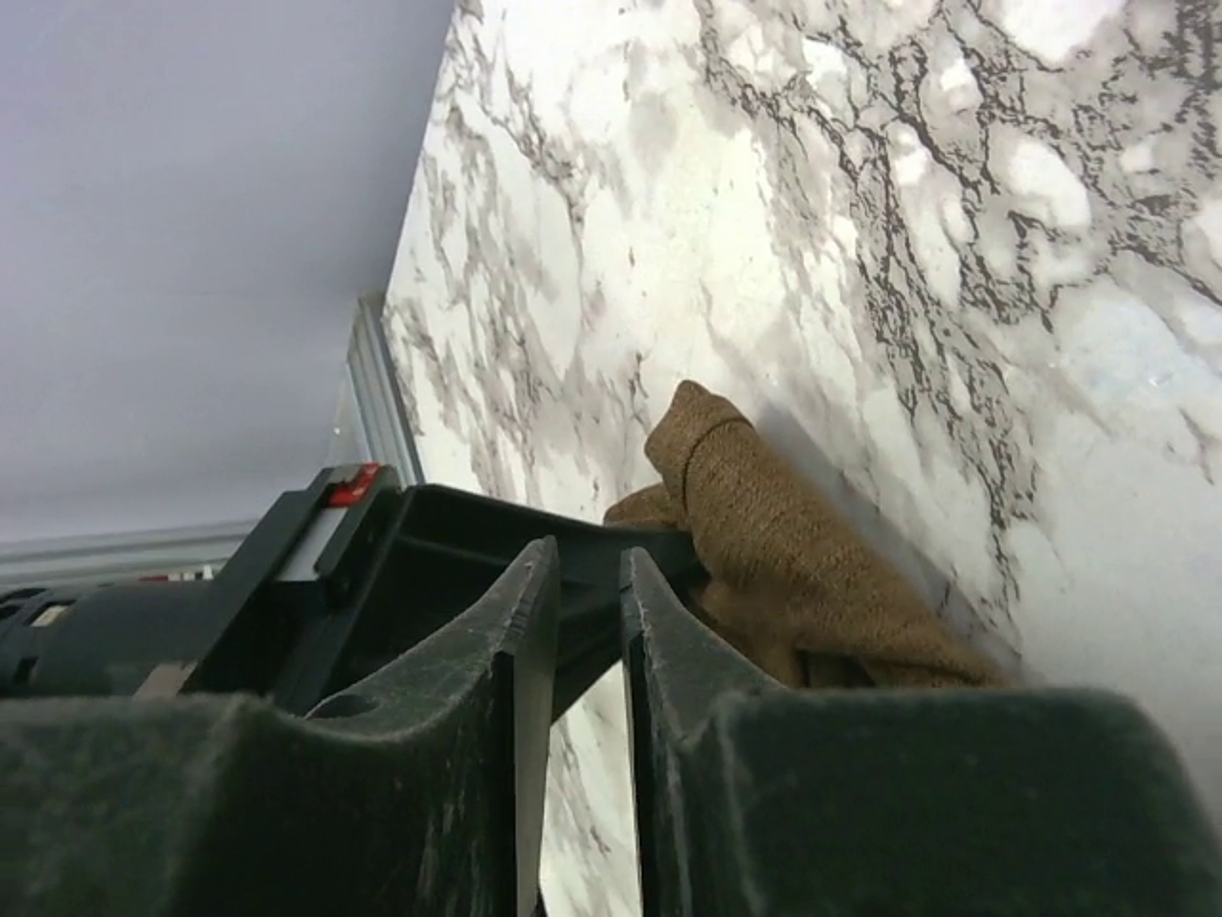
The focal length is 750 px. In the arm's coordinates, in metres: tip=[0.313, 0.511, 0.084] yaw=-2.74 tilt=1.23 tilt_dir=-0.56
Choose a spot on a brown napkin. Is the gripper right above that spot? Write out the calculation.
Brown napkin: at (799, 597)
Spot straight below the gripper: (739, 548)
Gap right in the image ≈ 0.013 m
Gap up in the image ≈ -0.010 m
Image right, in the arm's axes = (cos(yaw), sin(yaw)) = (cos(-2.74), sin(-2.74)) = (-0.920, -0.391)
Image up, in the arm's axes = (-sin(yaw), cos(yaw)) = (0.391, -0.920)
Move = gap right × image right + gap up × image up = 0.013 × (-0.920, -0.391) + (-0.010) × (0.391, -0.920) = (-0.016, 0.004) m
Goal = tip + move = (0.313, 0.511) + (-0.016, 0.004) = (0.297, 0.515) m
Length of the move = √((-0.016)² + 0.004²) = 0.016 m
Lined up (within 0.02 m)? 0.016 < 0.02, so yes
